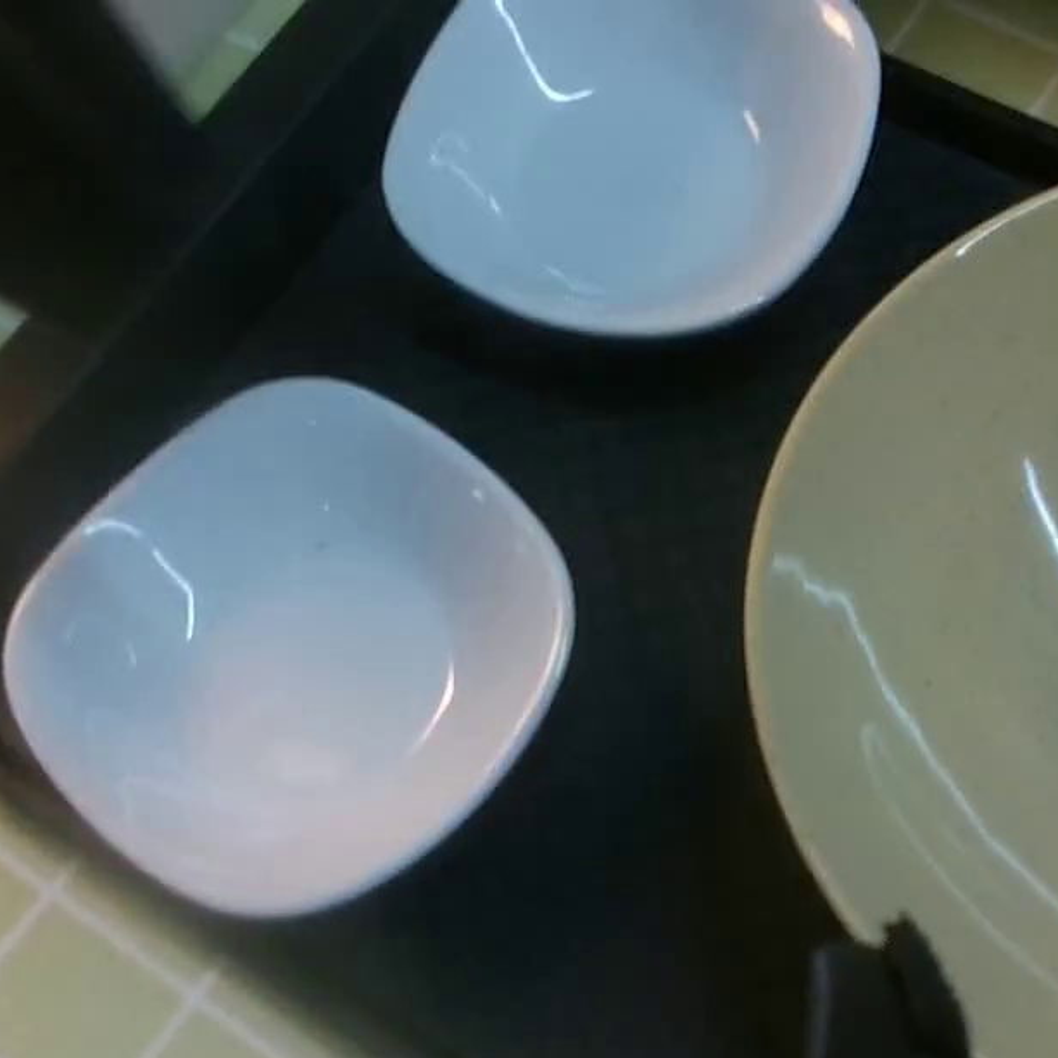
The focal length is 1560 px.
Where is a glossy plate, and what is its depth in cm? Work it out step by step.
Position in the image: (295, 618)
Endpoints: (105, 836), (479, 463)
Span in the image = sqrt((479 - 105)^2 + (836 - 463)^2) = 528 px
Real span: about 12.3 cm
Distance = focal length * real span / span in the image = 1560 * 12.3 / 528 = 36.3 cm
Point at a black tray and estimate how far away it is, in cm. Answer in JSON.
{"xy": [563, 972], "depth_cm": 35.3}
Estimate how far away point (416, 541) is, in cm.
38.9
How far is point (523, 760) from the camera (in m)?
0.37
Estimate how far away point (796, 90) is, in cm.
41.8
